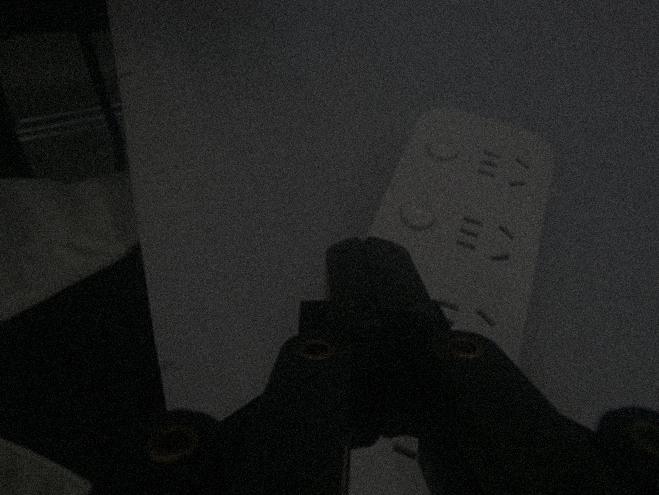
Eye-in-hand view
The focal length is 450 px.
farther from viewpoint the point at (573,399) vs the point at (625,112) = point at (625,112)
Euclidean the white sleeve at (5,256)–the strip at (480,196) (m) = 0.231
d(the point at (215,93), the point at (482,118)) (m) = 0.160
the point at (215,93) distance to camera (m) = 0.277
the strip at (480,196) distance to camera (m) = 0.201
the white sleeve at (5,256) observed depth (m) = 0.216
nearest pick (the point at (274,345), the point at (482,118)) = point at (274,345)
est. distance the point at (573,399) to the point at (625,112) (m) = 0.202
